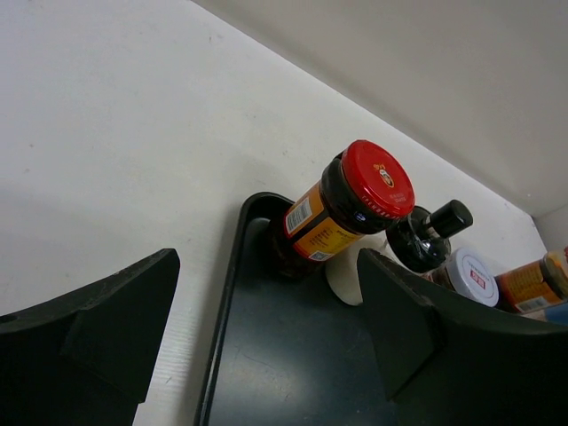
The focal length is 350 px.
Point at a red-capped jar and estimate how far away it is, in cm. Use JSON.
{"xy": [364, 191], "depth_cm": 23.3}
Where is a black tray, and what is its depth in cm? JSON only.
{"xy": [293, 361], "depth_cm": 29.2}
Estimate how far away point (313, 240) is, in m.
0.280
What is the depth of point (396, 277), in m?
0.105
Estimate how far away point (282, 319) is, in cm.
30.7
